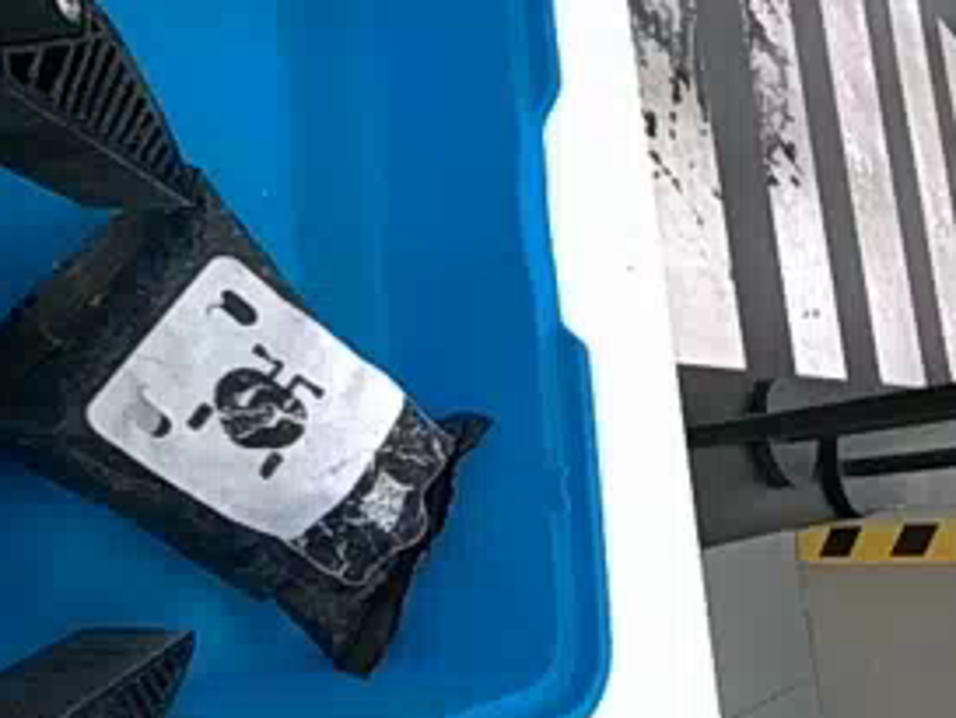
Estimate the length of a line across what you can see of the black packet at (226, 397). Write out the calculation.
Real size ~ 12.3 cm
Edge pixels: (39, 286), (442, 525)
Size in pixels = sqrt((442 - 39)**2 + (525 - 286)**2) = 469 px
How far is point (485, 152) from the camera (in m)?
0.26
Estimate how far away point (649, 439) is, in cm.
39.9
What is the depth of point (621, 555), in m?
0.37
